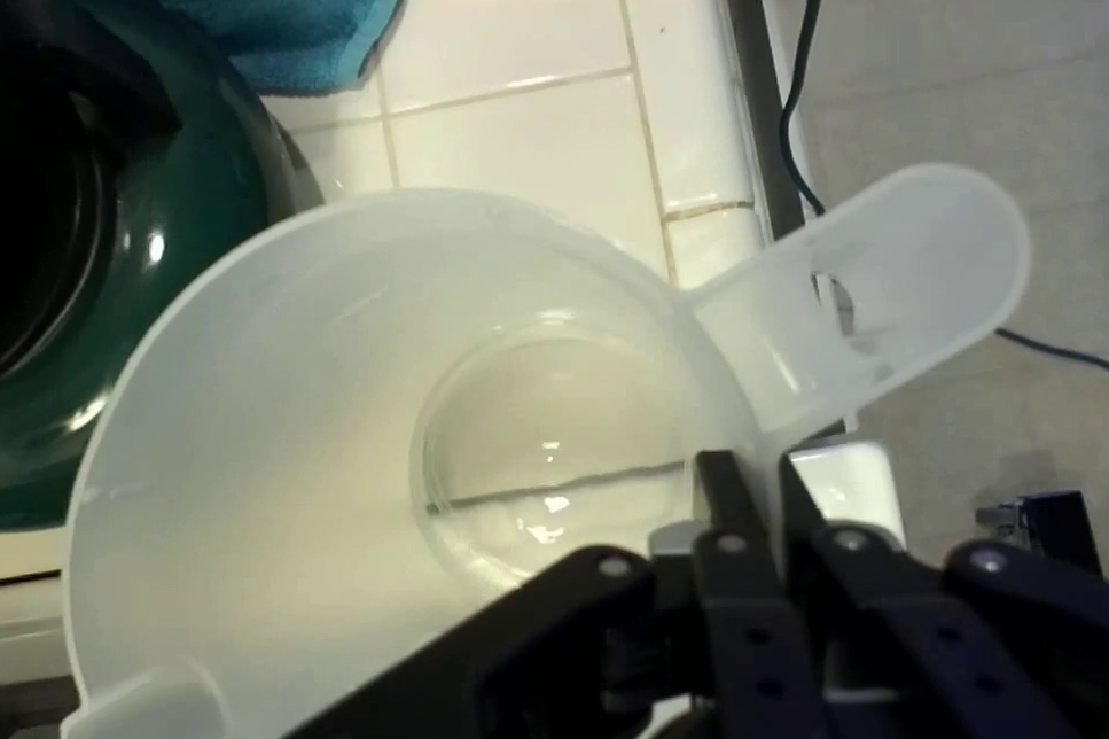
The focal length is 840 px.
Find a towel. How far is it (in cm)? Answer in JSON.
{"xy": [296, 32], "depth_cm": 34.8}
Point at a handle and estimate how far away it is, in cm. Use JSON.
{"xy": [918, 244], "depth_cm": 14.8}
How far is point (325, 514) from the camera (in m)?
0.208
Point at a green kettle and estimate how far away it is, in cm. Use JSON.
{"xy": [77, 166], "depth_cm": 27.0}
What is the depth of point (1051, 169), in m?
1.280
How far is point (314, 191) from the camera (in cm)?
36.8
